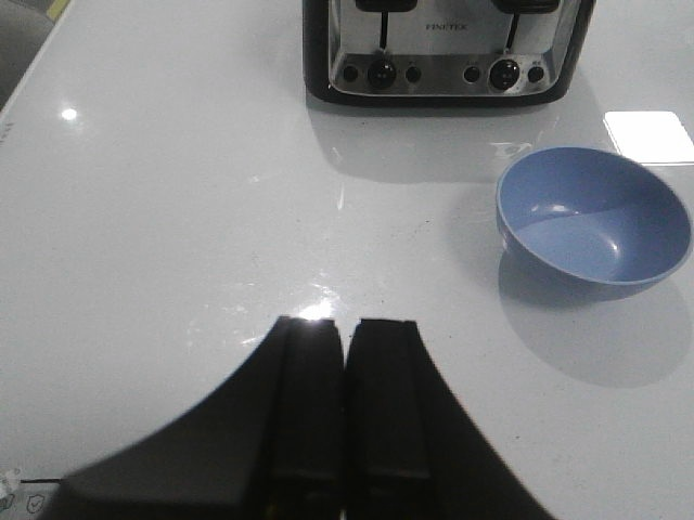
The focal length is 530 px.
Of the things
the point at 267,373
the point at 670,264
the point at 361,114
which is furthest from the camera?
the point at 361,114

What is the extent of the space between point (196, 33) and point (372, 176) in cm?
31.6

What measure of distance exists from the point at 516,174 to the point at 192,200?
0.895 ft

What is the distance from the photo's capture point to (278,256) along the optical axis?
427 millimetres

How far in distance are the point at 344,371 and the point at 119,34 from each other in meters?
0.659

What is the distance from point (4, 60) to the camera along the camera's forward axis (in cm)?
62.6

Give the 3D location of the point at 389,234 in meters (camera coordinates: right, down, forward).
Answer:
(0.035, -0.001, 0.442)

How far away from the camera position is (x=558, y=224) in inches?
17.46

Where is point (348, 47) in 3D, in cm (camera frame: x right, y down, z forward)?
(0.1, -17.3, 48.9)

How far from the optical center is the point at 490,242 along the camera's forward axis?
437 millimetres

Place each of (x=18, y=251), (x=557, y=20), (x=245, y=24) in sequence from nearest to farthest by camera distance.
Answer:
(x=18, y=251) → (x=557, y=20) → (x=245, y=24)

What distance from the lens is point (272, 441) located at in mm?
77

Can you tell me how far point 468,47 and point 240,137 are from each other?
0.231 meters

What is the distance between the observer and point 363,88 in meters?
0.511

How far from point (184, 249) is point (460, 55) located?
302 mm

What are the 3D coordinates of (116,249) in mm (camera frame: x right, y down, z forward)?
(-186, 11, 431)

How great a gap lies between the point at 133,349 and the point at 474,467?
350 millimetres

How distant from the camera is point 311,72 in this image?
0.513m

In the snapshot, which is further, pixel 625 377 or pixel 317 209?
pixel 317 209

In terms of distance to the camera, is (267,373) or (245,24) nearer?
(267,373)

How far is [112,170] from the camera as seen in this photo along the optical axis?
0.489 m

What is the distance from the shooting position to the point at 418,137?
0.520 m
